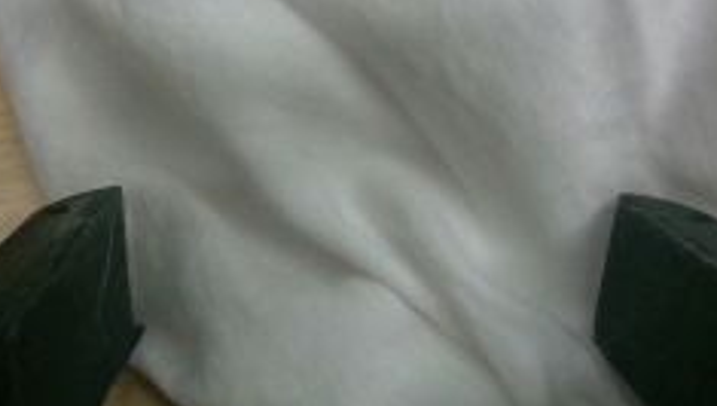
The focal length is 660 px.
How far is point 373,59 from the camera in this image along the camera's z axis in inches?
4.01

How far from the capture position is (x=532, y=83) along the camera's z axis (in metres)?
0.102

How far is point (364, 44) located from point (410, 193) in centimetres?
2.4

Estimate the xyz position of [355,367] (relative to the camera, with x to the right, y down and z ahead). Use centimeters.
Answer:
(-0.1, 2.2, 8.8)

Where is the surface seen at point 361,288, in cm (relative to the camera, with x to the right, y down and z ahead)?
(0.0, 1.2, 9.3)

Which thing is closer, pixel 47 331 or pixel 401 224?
pixel 47 331

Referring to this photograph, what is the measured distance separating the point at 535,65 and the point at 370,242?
0.037m

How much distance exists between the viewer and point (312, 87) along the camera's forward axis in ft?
0.327

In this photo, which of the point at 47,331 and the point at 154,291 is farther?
the point at 154,291

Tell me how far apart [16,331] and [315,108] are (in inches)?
2.11

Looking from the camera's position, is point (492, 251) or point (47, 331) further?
point (492, 251)

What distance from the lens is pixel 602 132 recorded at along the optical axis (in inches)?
4.10

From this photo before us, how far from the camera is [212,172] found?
0.096 m

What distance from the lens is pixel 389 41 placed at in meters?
0.101

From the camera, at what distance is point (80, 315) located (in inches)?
2.95

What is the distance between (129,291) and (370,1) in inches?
2.20

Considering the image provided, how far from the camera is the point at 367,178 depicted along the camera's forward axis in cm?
9.8

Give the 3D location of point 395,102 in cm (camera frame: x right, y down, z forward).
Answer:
(0.5, -1.5, 10.2)

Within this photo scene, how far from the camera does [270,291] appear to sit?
0.300 ft

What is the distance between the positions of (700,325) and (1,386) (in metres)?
0.078
